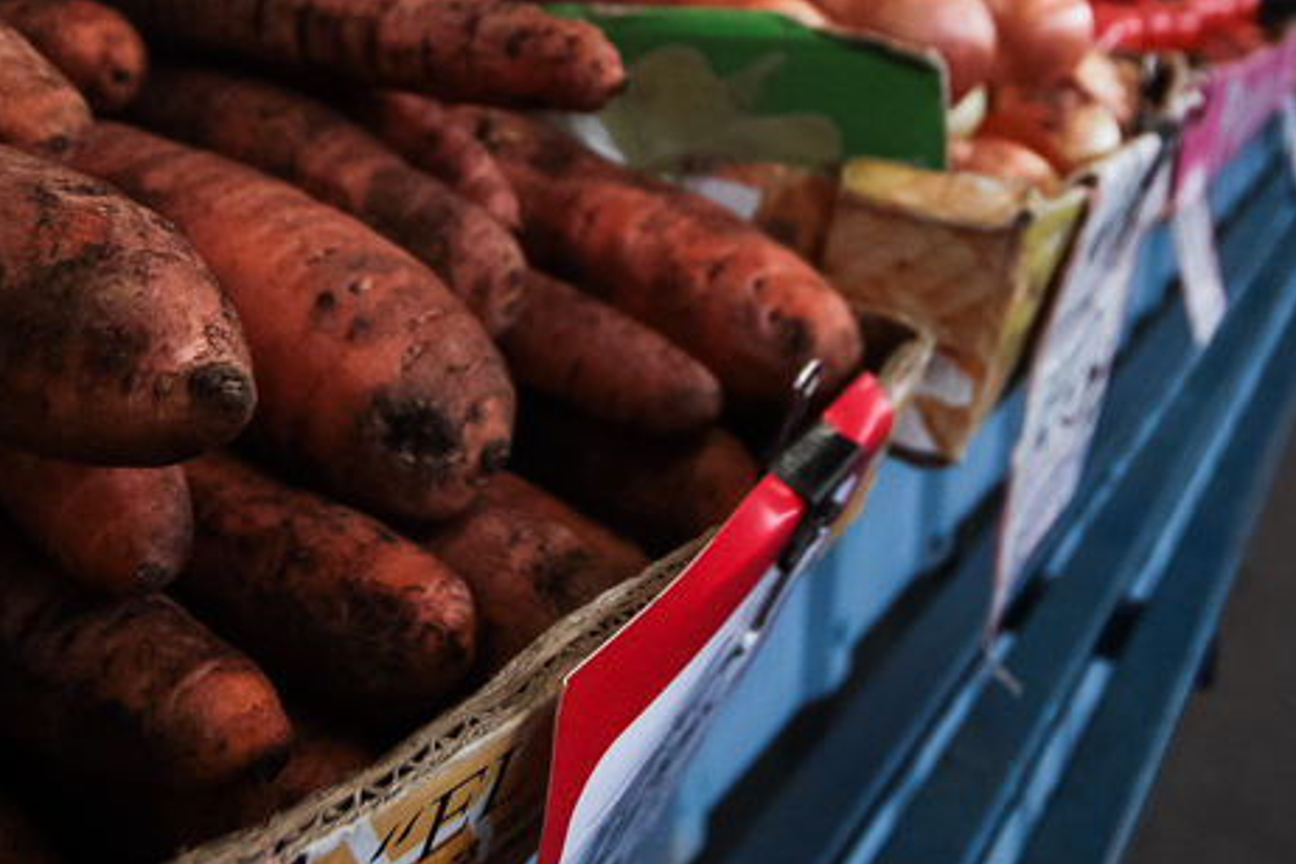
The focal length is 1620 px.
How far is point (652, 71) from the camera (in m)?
0.909
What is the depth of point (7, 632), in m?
0.547
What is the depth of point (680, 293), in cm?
74.0
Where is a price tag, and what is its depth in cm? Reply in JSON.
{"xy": [1072, 363], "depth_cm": 89.6}
